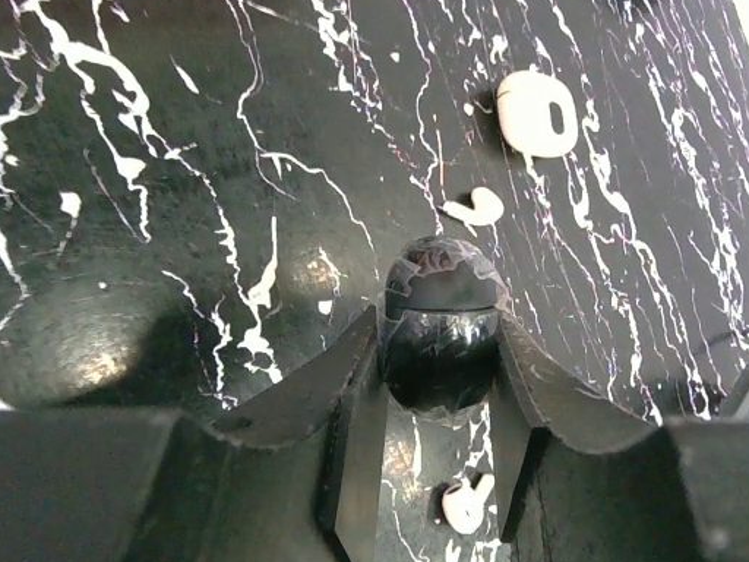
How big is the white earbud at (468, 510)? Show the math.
True size: about 2.0 cm
Endpoints: (468, 482), (468, 533)
Apparent size = 533 - 482 = 51 px
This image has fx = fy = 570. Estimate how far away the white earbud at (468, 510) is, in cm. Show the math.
Distance from the camera = focal length * true size / apparent size = 570 * 2.0 / 51 = 22.4 cm
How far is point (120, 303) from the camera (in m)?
0.173
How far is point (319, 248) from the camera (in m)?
0.223
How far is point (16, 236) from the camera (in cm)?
15.9
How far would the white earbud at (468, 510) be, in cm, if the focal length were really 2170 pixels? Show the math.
Distance from the camera = focal length * true size / apparent size = 2170 * 2.0 / 51 = 85.1 cm
